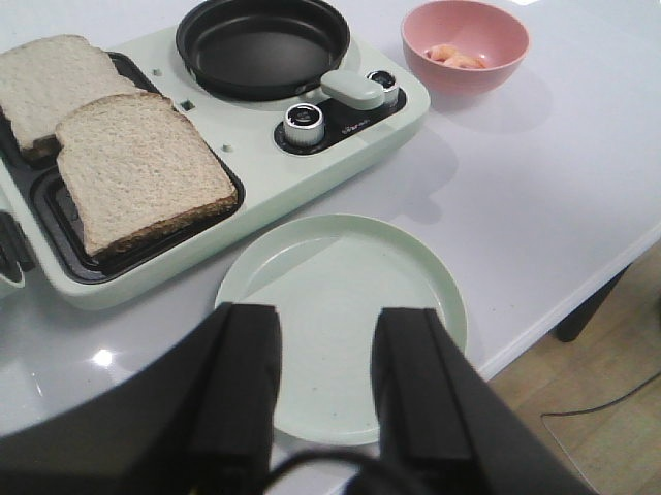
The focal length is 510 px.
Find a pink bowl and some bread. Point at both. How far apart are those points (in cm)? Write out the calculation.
Pink bowl: pixel (485, 33), depth: about 57.7 cm
Bread: pixel (140, 174), depth: about 37.3 cm
Gap in the image plane: about 36.2 cm
Depth gap = 57.7 - 37.3 = 20.4 cm
Total distance = sqrt(gap in the image plane^2 + depth gap^2) = sqrt(36.2^2 + 20.4^2) = 41.6 cm
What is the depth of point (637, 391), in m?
1.158
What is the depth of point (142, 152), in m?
0.385
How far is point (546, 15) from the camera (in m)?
0.667
